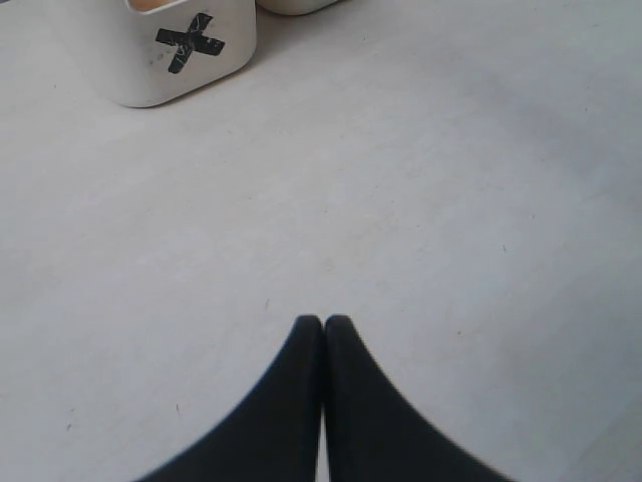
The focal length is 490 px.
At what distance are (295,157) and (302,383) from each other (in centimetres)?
34.0

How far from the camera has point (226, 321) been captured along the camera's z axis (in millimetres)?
330

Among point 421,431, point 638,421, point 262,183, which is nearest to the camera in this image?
point 421,431

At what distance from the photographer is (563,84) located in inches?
18.36

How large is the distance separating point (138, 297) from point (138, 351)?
0.039m

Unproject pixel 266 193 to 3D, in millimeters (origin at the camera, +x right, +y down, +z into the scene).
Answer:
(-43, -20, 392)

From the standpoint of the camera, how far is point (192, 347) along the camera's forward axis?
320mm

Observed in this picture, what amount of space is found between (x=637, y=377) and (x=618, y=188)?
0.506ft

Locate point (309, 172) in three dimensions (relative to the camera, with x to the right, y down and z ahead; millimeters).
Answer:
(-9, -38, 405)

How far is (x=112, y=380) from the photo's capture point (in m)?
0.308

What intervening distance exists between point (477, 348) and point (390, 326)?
5.7 centimetres

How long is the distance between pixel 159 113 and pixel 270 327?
0.230 metres

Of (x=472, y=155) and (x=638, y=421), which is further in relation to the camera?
(x=472, y=155)

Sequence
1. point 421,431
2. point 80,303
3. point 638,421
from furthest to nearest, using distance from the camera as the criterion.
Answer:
point 80,303 > point 638,421 > point 421,431

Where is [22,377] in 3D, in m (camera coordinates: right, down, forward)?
(-0.184, 0.098, 0.310)

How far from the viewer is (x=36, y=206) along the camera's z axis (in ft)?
1.261

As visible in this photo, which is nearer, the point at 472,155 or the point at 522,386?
the point at 522,386

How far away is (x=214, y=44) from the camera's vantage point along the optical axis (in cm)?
43.0

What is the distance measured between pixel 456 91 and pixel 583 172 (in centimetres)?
13.1

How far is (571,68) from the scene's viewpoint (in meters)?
0.480

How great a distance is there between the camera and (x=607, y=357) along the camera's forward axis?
0.317 meters

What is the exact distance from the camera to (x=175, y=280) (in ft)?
1.141

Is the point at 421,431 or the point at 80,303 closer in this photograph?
the point at 421,431
